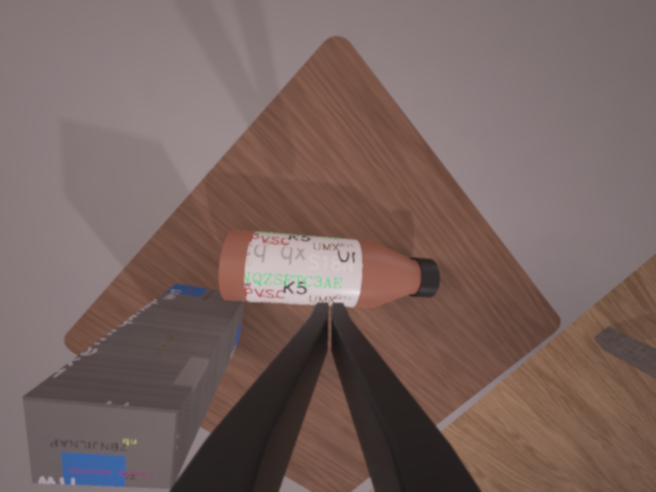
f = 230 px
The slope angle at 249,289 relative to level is 17°.
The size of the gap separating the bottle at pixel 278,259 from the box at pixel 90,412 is 0.010 m.
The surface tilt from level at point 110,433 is 0°.
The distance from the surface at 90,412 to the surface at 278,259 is 0.097 m.
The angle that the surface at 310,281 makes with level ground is 3°.
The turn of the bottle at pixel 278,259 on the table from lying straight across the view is 6°.
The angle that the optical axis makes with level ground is 75°.
